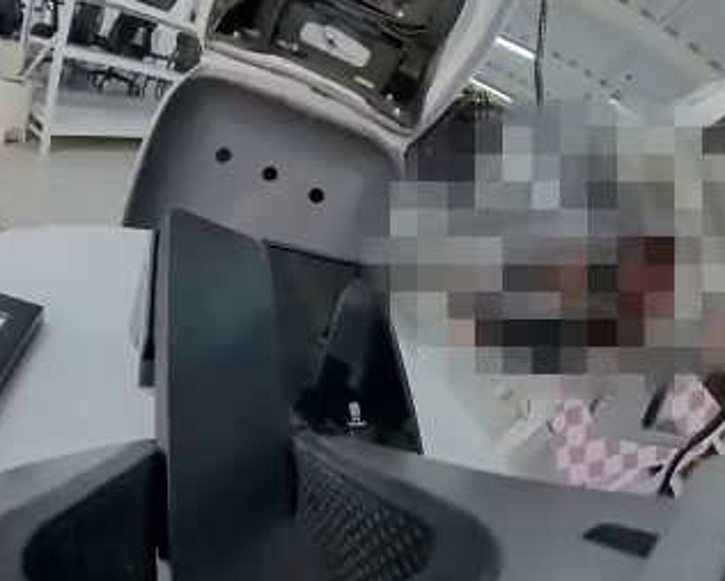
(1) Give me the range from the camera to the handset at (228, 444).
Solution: 3.8 in
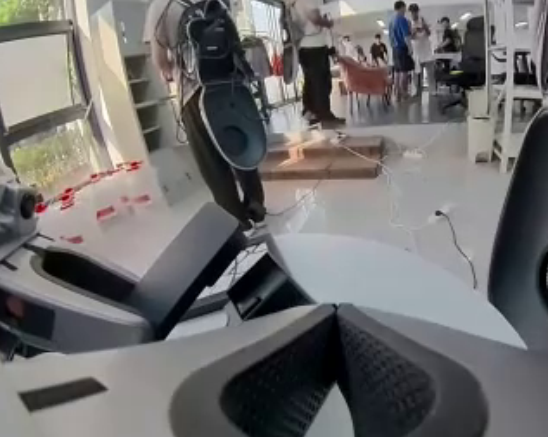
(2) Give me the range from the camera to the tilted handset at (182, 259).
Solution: 7.0 in
